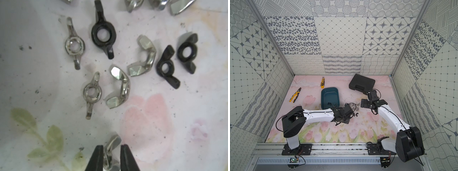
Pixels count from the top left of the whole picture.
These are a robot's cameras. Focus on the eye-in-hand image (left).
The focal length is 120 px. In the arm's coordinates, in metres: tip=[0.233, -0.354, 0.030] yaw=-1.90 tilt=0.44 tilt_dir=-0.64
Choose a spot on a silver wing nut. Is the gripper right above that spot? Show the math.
Silver wing nut: at (110, 155)
Where the gripper would land: (110, 142)
Gap right in the image ≈ 0.000 m
Gap up in the image ≈ -0.010 m
Image right, in the arm's axes = (cos(yaw), sin(yaw)) = (cos(-1.90), sin(-1.90)) = (-0.323, -0.946)
Image up, in the arm's axes = (-sin(yaw), cos(yaw)) = (0.946, -0.323)
Move = gap right × image right + gap up × image up = 0.000 × (-0.323, -0.946) + (-0.010) × (0.946, -0.323) = (-0.009, 0.003) m
New position = tip + move = (0.233, -0.354) + (-0.009, 0.003) = (0.224, -0.351) m
Length of the move = √((-0.009)² + 0.003²) = 0.009 m
Lined up (within 0.02 m)? 0.009 < 0.02, so yes
